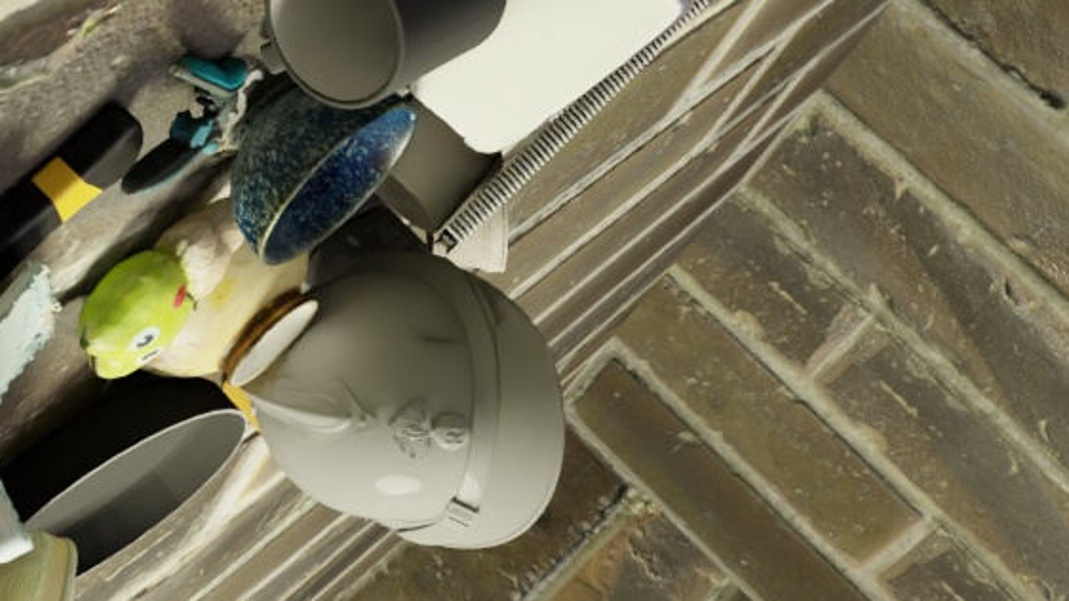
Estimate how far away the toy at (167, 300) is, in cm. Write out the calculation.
Edge pixels: (83, 352), (233, 222)
Physical size: about 10.6 cm
Size in the image = sqrt((233 - 83)^2 + (352 - 222)^2) = 198 px
Focal length: about 1750 px
Distance from the camera = focal length * physical size / size in the image = 1750 * 10.6 / 198 = 93.7 cm
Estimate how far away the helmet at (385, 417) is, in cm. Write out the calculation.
Edge pixels: (243, 390), (562, 390)
Physical size: about 19.8 cm
Size in the image = 562 - 243 = 319 px
Distance from the camera = focal length * physical size / size in the image = 1750 * 19.8 / 319 = 108.6 cm
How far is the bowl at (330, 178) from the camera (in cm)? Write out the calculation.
Edge pixels: (237, 138), (412, 137)
Physical size: about 9.1 cm
Size in the image = sqrt((412 - 237)^2 + (138 - 137)^2) = 175 px
Distance from the camera = focal length * physical size / size in the image = 1750 * 9.1 / 175 = 91.0 cm
